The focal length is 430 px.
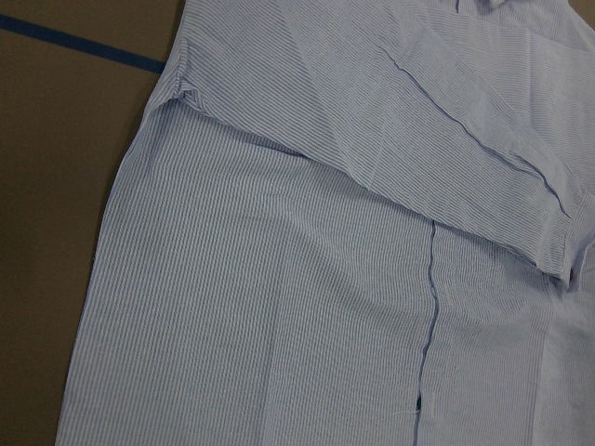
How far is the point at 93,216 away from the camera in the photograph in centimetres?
28.4

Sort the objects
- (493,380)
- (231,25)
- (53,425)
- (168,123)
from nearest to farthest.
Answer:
(53,425) < (168,123) < (231,25) < (493,380)

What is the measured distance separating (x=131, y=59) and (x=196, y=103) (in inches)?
2.08

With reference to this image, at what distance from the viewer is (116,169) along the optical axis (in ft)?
0.960

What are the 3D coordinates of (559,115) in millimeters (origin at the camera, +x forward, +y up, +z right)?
(464, 118, 281)

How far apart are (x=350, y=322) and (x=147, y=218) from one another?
17.0cm

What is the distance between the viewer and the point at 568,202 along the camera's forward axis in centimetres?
44.6

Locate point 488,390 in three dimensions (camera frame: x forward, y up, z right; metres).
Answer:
(0.377, -0.144, 0.166)

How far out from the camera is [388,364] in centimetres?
34.4

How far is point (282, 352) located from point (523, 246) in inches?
9.90

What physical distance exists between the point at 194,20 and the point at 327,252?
0.202 metres

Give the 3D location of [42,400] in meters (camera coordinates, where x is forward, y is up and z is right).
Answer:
(0.260, -0.106, -0.155)

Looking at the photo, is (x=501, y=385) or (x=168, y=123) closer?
(x=168, y=123)

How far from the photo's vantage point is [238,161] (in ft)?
1.051

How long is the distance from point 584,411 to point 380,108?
35.3cm

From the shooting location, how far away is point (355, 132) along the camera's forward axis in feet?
1.179

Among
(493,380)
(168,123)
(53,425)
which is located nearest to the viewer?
(53,425)

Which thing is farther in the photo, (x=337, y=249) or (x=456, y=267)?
(x=456, y=267)

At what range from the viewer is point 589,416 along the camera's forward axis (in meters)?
0.419

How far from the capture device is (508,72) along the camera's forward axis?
44.3 centimetres

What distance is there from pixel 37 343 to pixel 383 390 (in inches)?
9.66

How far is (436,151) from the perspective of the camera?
1.286 feet

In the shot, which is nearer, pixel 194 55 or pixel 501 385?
pixel 194 55
